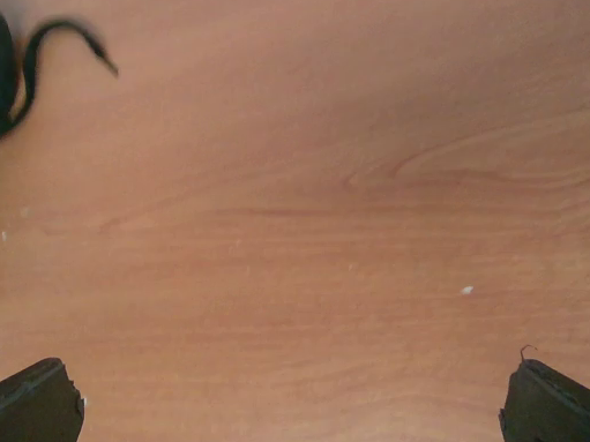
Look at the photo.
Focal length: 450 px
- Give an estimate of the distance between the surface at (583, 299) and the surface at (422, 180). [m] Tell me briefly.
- 0.090 m
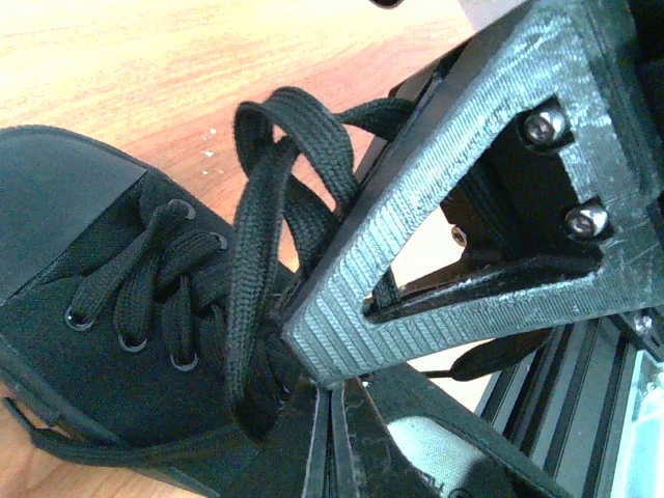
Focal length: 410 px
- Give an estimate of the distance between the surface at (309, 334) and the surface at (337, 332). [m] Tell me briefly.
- 0.005 m
